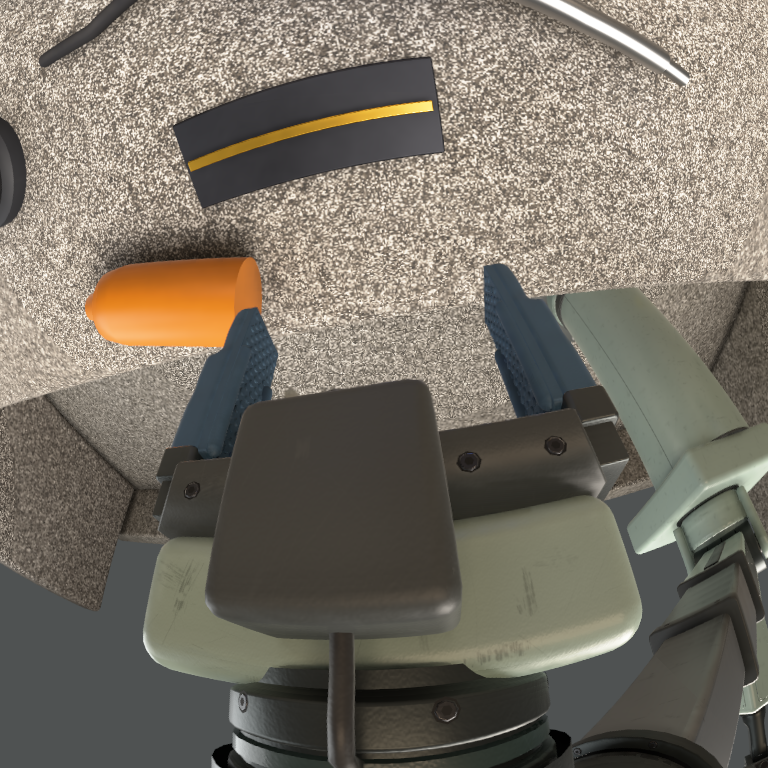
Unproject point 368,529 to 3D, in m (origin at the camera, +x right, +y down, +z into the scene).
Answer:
(-0.002, 0.017, 0.040)

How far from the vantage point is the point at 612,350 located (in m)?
0.81

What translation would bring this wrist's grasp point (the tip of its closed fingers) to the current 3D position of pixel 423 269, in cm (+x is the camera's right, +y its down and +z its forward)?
(3.6, -6.0, 13.1)

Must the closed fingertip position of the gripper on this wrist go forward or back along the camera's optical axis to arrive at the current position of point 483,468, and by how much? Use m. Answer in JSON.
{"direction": "back", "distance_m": 0.088}

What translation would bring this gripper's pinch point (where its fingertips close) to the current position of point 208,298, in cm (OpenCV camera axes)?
(-11.3, -2.6, 7.1)

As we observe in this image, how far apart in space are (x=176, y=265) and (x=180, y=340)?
5.6 cm

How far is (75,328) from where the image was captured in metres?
0.30

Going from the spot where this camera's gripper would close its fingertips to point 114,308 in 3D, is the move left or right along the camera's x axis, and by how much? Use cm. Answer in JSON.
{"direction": "left", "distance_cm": 19.6}

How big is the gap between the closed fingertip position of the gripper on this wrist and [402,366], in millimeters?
1250

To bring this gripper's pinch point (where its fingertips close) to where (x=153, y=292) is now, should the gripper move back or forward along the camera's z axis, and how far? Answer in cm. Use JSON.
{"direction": "forward", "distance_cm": 6.8}

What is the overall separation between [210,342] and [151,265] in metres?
0.08

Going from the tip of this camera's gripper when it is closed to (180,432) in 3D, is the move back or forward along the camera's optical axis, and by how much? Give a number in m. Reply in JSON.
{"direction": "back", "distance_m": 0.053}

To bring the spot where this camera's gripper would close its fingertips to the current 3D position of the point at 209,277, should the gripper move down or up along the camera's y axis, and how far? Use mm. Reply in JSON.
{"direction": "up", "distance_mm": 42}

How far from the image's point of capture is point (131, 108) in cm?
17.0

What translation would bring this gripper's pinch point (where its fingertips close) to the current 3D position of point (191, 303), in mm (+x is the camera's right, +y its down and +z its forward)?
(-126, -24, 71)

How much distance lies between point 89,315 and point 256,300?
6.04 inches

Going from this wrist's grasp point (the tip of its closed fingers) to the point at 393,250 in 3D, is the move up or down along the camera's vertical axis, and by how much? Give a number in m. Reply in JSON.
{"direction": "up", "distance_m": 0.072}

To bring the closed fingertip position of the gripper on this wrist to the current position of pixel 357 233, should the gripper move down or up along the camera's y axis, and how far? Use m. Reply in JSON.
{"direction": "up", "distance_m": 0.081}

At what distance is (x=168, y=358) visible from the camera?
33.9 centimetres

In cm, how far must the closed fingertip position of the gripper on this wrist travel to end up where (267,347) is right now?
4.8
